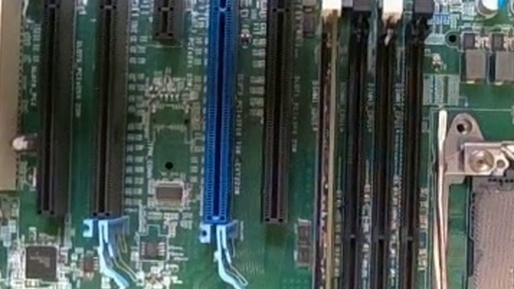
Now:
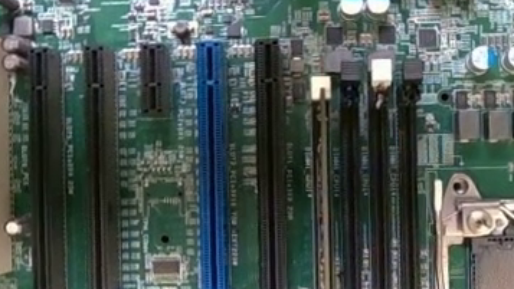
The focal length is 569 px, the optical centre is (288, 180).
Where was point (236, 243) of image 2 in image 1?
[239, 173]
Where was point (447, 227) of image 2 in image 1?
[448, 166]
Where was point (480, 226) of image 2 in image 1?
[481, 165]
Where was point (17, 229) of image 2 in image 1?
[24, 145]
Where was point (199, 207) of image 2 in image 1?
[204, 135]
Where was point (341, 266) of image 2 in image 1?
[343, 199]
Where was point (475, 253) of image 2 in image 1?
[475, 192]
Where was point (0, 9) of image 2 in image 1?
out of view
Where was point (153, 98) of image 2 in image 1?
[164, 22]
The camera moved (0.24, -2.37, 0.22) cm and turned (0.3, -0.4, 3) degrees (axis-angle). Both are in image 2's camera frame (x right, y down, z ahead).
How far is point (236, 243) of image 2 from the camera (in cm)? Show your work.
Same point in image 1: (239, 173)
Lens distortion: small
With the camera's turn undone = (239, 173) rotated by (-0.3, 0.4, -3) degrees = (243, 178)
Shift in y = 178 - 243 = -65 px
Pixels from centre = 178 - 180 = -2 px
Depth = (focal length * move down - pixels from centre * move ahead) / shift = (569 * (-2.37) - (-2) * 0.22) / (-65) = (-1348.53 - (-0.44)) / (-65) = -1348.09 / (-65) = 20.7 cm
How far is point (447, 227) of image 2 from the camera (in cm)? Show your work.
Same point in image 1: (448, 166)
Lens distortion: small
With the camera's turn undone = (448, 166) rotated by (-0.3, 0.4, -3) degrees = (451, 160)
Shift in y = 160 - 227 = -67 px
Pixels from centre = 160 - 180 = -20 px
Depth = (focal length * move down - pixels from centre * move ahead) / shift = (569 * (-2.37) - (-20) * 0.22) / (-67) = (-1348.53 - (-4.4)) / (-67) = -1344.13 / (-67) = 20.1 cm
